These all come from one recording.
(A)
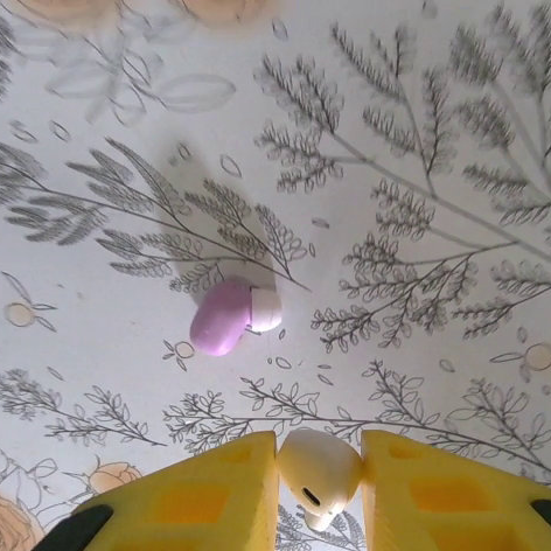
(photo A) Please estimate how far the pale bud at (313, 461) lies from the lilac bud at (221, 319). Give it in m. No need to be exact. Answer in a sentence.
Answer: Measured in 3D, the distance from the pale bud at (313, 461) to the lilac bud at (221, 319) is 0.05 m.
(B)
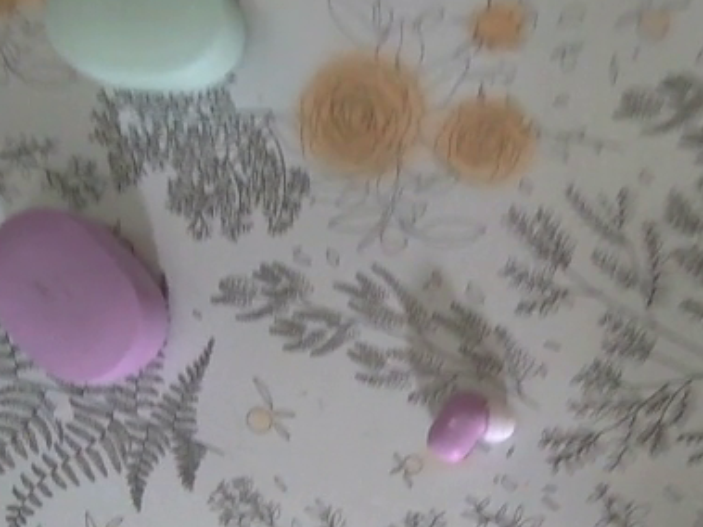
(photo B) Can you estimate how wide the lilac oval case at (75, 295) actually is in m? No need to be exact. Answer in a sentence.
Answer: The lilac oval case at (75, 295) is approximately 0.06 m in width.
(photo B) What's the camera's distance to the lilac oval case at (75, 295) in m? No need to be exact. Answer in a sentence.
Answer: The lilac oval case at (75, 295) lies at roughly 0.22 m from the camera.
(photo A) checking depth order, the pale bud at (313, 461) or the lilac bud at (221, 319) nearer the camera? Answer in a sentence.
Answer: Between the pale bud at (313, 461) and the lilac bud at (221, 319), the one that comes first in depth is the pale bud.
